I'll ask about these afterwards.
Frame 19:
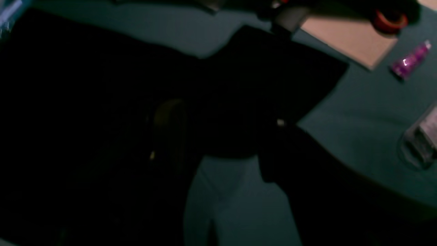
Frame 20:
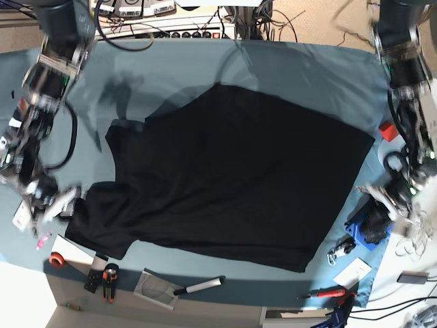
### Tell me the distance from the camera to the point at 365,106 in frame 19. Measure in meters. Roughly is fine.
0.25 m

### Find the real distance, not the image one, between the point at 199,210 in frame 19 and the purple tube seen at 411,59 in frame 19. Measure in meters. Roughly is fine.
0.36 m

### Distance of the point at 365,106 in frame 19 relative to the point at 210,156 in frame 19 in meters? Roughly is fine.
0.22 m

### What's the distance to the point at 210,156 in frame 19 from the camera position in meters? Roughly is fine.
0.26 m

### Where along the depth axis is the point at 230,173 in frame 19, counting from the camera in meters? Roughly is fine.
0.25 m

